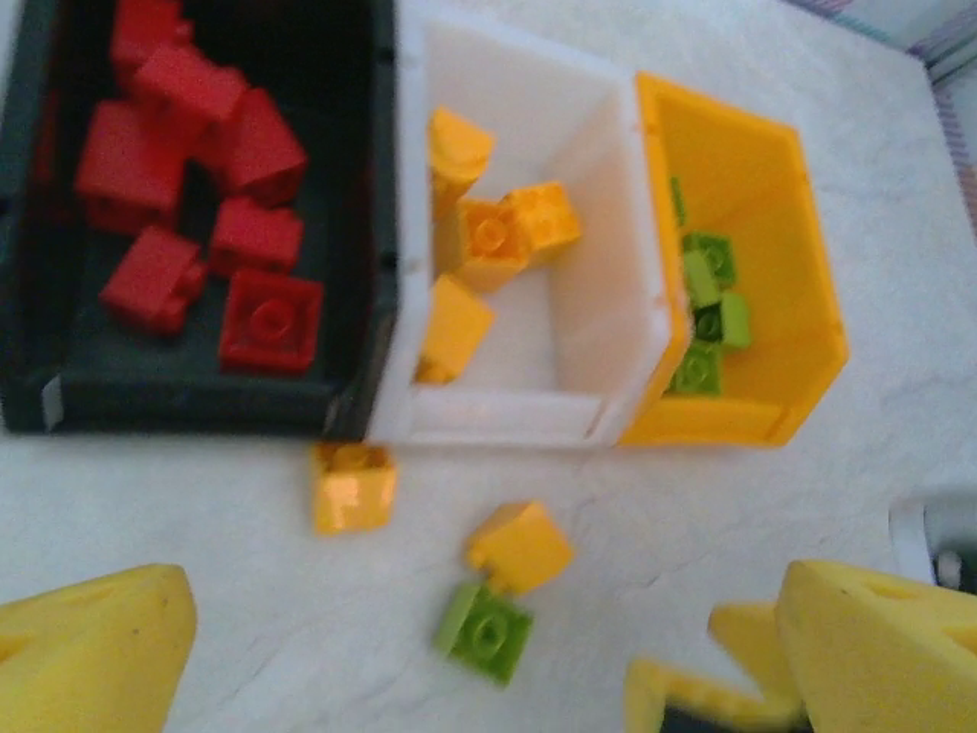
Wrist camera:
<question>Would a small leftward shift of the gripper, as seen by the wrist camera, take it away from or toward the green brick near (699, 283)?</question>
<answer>away from</answer>
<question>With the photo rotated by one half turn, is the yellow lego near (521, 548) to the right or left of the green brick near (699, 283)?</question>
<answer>right</answer>
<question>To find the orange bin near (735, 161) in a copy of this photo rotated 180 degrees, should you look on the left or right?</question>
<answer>left</answer>
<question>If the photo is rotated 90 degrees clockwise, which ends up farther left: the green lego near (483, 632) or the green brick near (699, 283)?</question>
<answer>the green lego</answer>
